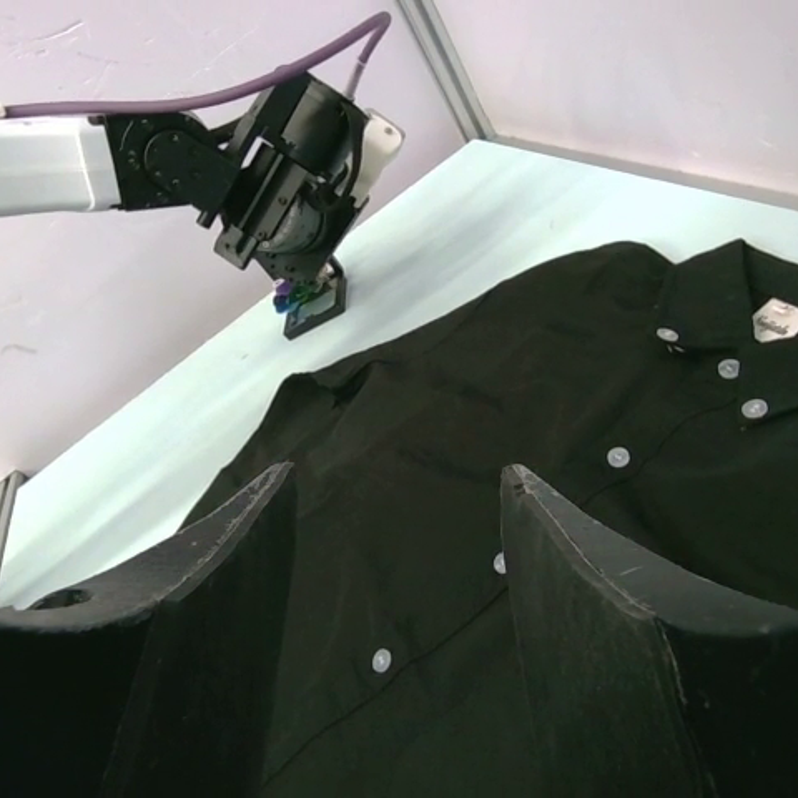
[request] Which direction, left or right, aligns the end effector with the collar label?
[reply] right
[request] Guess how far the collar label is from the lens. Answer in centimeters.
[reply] 35.6 cm
